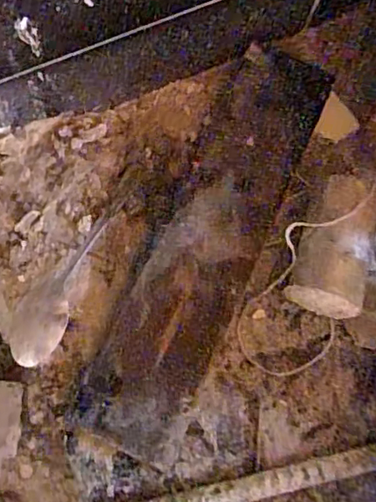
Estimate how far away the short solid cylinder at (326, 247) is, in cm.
35.3
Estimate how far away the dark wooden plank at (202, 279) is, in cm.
37.3
